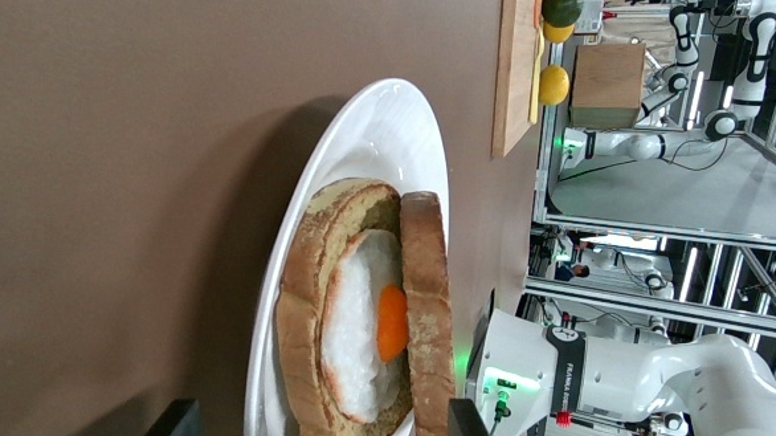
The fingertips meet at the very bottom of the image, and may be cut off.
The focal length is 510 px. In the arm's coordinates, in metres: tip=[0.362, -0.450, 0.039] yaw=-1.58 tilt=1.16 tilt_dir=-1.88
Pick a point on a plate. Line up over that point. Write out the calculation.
Plate: pixel (383, 137)
Spot straight below the gripper: (212, 382)
Gap right in the picture ~ 0.113 m
Gap up in the picture ~ 0.068 m
Picture right, in the arm's axes = (cos(yaw), sin(yaw)) = (cos(-1.58), sin(-1.58)) = (-0.009, -1.000)
Picture up, in the arm's axes = (-sin(yaw), cos(yaw)) = (1.000, -0.009)
Move = gap right * picture right + gap up * picture up = 0.113 * (-0.009, -1.000) + 0.068 * (1.000, -0.009) = (0.067, -0.114) m
New position = tip + move = (0.362, -0.450) + (0.067, -0.114) = (0.429, -0.564) m
Distance to move = sqrt(0.067**2 + (-0.114)**2) = 0.132 m
Lined up already (within 0.02 m)? 0.132 >= 0.02, so no
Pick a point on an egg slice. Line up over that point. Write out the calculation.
Egg slice: pixel (362, 382)
Spot straight below the gripper: (212, 382)
Gap right in the picture ~ 0.050 m
Gap up in the picture ~ -0.026 m
Picture right, in the arm's axes = (cos(yaw), sin(yaw)) = (cos(-1.58), sin(-1.58)) = (-0.009, -1.000)
Picture up, in the arm's axes = (-sin(yaw), cos(yaw)) = (1.000, -0.009)
Move = gap right * picture right + gap up * picture up = 0.050 * (-0.009, -1.000) + (-0.026) * (1.000, -0.009) = (-0.026, -0.050) m
New position = tip + move = (0.362, -0.450) + (-0.026, -0.050) = (0.336, -0.500) m
Distance to move = sqrt((-0.026)**2 + (-0.050)**2) = 0.056 m
Lined up already (within 0.02 m)? 0.056 >= 0.02, so no
